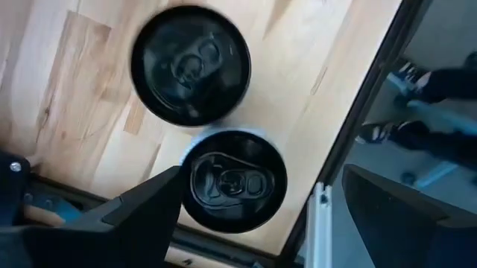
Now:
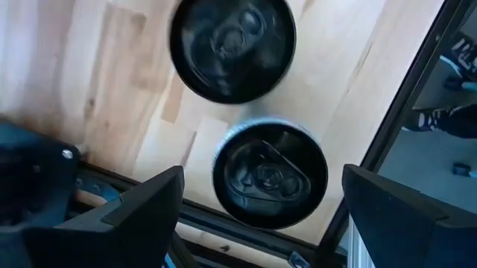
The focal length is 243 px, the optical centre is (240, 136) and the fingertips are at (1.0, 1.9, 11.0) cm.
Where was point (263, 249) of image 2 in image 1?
[225, 261]
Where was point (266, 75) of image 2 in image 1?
[225, 97]
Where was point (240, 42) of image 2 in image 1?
[199, 69]
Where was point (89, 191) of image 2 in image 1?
[40, 207]
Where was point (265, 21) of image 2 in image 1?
[223, 51]
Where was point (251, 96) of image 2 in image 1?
[212, 117]
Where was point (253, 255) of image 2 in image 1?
[214, 267]
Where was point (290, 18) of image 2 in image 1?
[245, 49]
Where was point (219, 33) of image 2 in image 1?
[180, 60]
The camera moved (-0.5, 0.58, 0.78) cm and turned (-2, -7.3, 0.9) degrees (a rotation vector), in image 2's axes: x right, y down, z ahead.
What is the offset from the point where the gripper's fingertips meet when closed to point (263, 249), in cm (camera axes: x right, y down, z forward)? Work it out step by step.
In image 1: (225, 261)
Lens distortion: small
Corrected for the turn = (225, 261) rotated by (2, 7.3, -0.9) degrees = (258, 251)
Shift in x = 258 − 263 = -5 px, too small to triangulate
Depth by eye ≈ 29.6 cm
Right of the camera ≈ 2.9 cm
Down from the camera ≈ 13.9 cm
From the fingertips = (right, down, depth) − fingertips = (2.9, 13.9, 29.6) − (1.0, 1.9, 11.0) = (1.9, 12.0, 18.6) cm
Between the fingers? no
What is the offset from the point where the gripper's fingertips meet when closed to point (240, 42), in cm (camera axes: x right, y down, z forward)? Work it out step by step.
In image 1: (199, 69)
Lens distortion: small
Corrected for the turn = (199, 69) rotated by (2, 7.3, -0.9) degrees = (229, 61)
Shift in y = 61 − 42 = 19 px
Pixels from centre = 61 − 136 = -75 px
Depth = (focal length × move down − pixels from centre × move ahead) ÷ shift = (243 × 0.58 − (-75) × 0.78) ÷ 19 = (140.94 − (-58.5)) ÷ 19 = 199.44 ÷ 19 = 10.5 cm
Right of the camera = (x − centre x) × depth ÷ focal length = (240 − 240) × 10.5 ÷ 243 = 0.0 cm
Down from the camera = (y − centre y) × depth ÷ focal length = (42 − 136) × 10.5 ÷ 243 = -4.1 cm
From the fingertips = (right, down, depth) − fingertips = (0.0, -4.1, 10.5) − (1.0, 1.9, 11.0) = (-1.0, -6.0, -0.5) cm
Between the fingers? no
